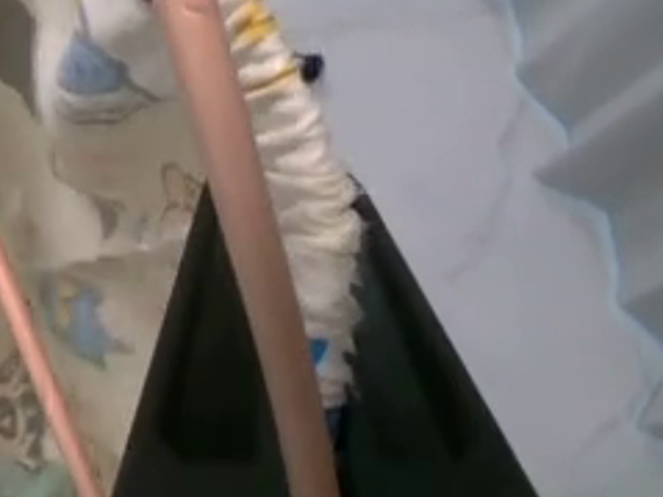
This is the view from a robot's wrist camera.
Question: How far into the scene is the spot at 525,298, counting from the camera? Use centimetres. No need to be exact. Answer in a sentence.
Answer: The z-distance from the camera to the spot at 525,298 is 141 centimetres.

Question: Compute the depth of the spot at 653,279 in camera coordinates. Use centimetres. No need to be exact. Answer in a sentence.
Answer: The spot at 653,279 is at a depth of 141 centimetres.

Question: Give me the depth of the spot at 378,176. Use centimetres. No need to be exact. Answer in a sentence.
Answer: The spot at 378,176 sits 138 centimetres from the camera.

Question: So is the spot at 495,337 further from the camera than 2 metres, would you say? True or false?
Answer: false

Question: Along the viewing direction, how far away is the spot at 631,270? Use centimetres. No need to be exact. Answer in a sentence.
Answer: Looking through the camera, the spot at 631,270 is about 145 centimetres away.

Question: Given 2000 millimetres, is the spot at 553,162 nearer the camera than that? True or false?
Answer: true

